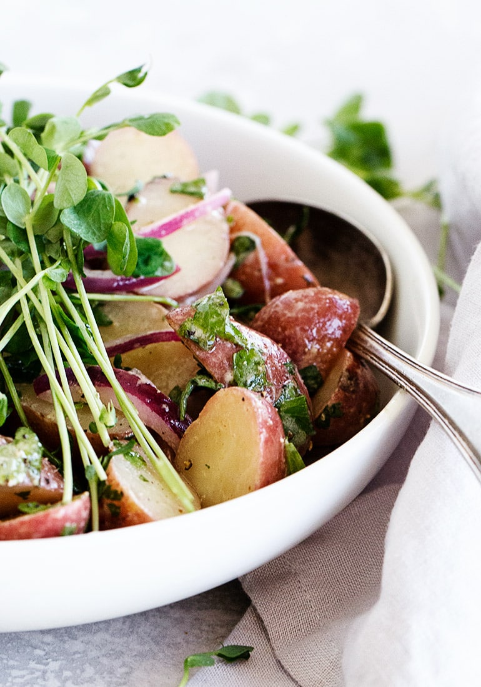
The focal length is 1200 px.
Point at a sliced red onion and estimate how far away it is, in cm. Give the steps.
Location: (137, 393)
Edges: (40, 375), (190, 421)
Size in the image = √((190 − 40)² + (421 − 375)²) = 157 px
Real size ≈ 4.7 cm
Depth = focal length × real size ÷ size in the image = 1200 × 4.7 ÷ 157 = 35.9 cm
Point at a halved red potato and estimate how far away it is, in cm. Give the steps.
Location: (228, 350)
Edges: (167, 318), (304, 385)
Size in the image = √((304 − 167)² + (385 − 318)²) = 153 px
Real size ≈ 4.6 cm
Depth = focal length × real size ÷ size in the image = 1200 × 4.6 ÷ 153 = 36.1 cm
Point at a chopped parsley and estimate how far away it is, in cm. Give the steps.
Location: (211, 322)
Edges: (187, 318), (245, 336)
Size in the image = √((245 − 187)² + (336 − 318)²) = 61 px
Real size ≈ 1.8 cm
Depth = focal length × real size ÷ size in the image = 1200 × 1.8 ÷ 61 = 35.4 cm
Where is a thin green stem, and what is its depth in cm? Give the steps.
Location: (120, 392)
Edges: (64, 235), (188, 509)
Size in the image = √((188 − 64)² + (509 − 235)²) = 301 px
Real size ≈ 8.3 cm
Depth = focal length × real size ÷ size in the image = 1200 × 8.3 ÷ 301 = 33.1 cm
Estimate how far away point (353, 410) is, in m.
0.378
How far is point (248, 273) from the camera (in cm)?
42.8
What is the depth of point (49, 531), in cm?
31.0
